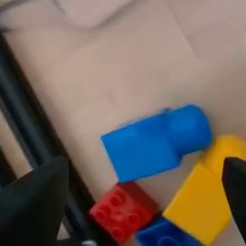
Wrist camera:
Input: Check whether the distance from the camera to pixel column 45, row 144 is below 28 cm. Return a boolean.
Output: true
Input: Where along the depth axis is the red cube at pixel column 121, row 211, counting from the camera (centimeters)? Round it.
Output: about 19 cm
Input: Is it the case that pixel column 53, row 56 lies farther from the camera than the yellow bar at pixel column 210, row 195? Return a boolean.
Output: true
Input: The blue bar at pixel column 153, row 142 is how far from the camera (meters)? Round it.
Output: about 0.17 m
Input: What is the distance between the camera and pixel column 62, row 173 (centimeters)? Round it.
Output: about 10 cm
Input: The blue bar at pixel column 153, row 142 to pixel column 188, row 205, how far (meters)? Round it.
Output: about 0.04 m
